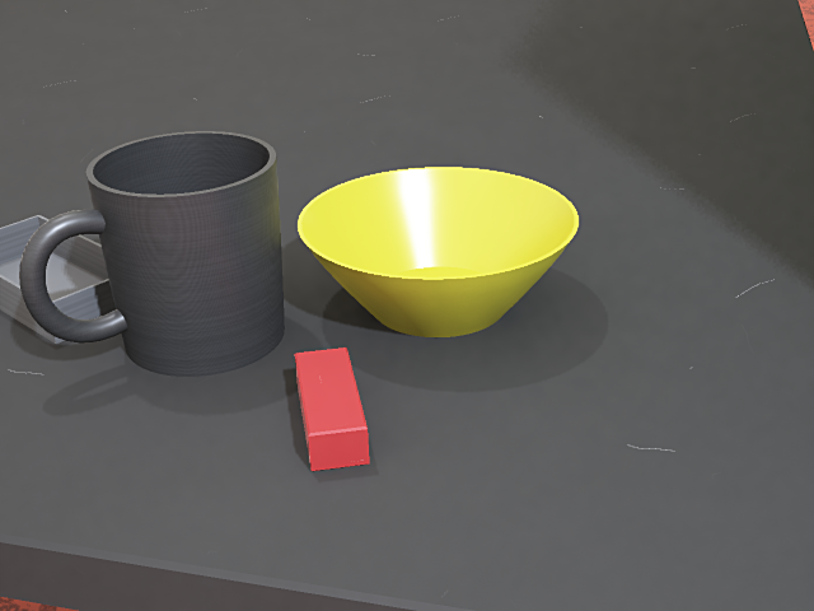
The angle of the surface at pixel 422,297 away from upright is 34 degrees.
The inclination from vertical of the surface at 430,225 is 36 degrees.
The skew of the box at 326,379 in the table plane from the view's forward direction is 9 degrees.
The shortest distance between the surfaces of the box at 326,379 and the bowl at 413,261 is 3 cm.
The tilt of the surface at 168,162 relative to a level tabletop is 88 degrees.
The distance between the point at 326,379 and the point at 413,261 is 13 cm.
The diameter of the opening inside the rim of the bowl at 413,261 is 12 cm.
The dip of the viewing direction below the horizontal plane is 28 degrees.
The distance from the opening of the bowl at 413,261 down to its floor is 4 cm.
